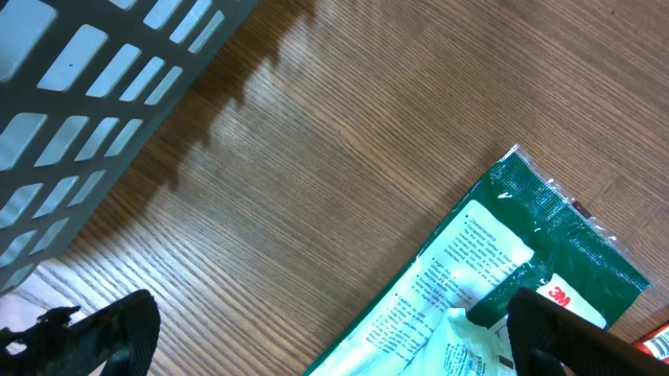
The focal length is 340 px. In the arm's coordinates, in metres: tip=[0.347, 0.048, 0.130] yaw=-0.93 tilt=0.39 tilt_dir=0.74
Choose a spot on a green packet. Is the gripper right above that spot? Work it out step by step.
Green packet: pixel (516, 239)
Where the gripper would land: (342, 224)
Gap right in the image: about 0.114 m
Gap up in the image: about -0.006 m
Image right, in the arm's axes = (cos(yaw), sin(yaw)) = (cos(-0.93), sin(-0.93)) = (0.598, -0.802)
Image up, in the arm's axes = (-sin(yaw), cos(yaw)) = (0.802, 0.598)
Move = gap right * image right + gap up * image up = 0.114 * (0.598, -0.802) + (-0.006) * (0.802, 0.598) = (0.063, -0.095) m
Goal = tip + move = (0.347, 0.048) + (0.063, -0.095) = (0.410, -0.047) m
Distance to move = sqrt(0.063^2 + (-0.095)^2) = 0.114 m
Lined up (within 0.02 m)? 0.114 >= 0.02, so no
